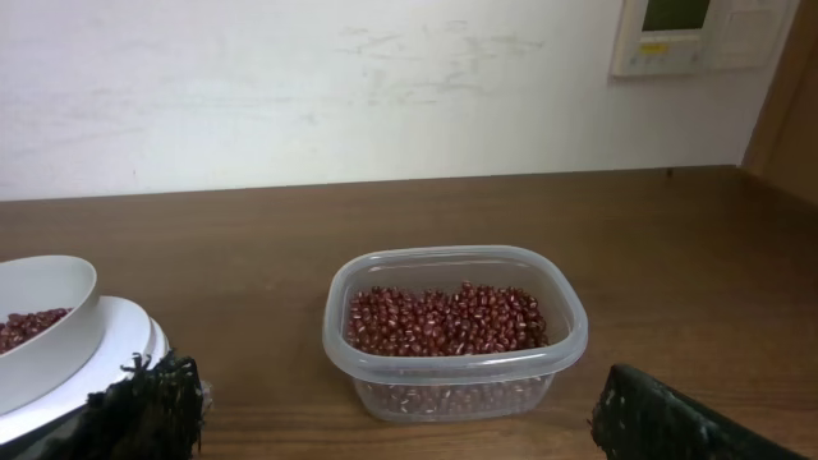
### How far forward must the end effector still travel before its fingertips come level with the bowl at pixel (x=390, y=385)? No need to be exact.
Approximately 11 cm

